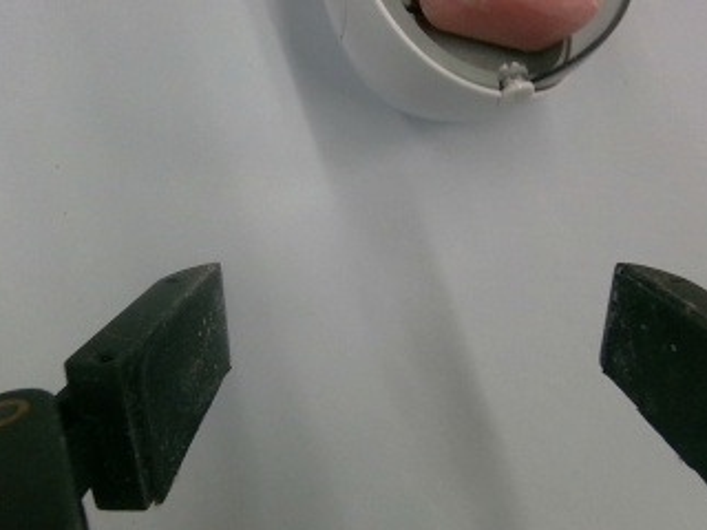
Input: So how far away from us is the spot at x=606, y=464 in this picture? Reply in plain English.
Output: The depth of the spot at x=606, y=464 is 158 mm.
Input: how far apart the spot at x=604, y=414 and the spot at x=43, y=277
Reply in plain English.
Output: From the spot at x=604, y=414 to the spot at x=43, y=277 it is 192 mm.
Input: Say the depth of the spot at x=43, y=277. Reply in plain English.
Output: The spot at x=43, y=277 appears at a camera distance of 159 mm.
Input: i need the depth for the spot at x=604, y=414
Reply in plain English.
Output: The depth of the spot at x=604, y=414 is 160 mm.
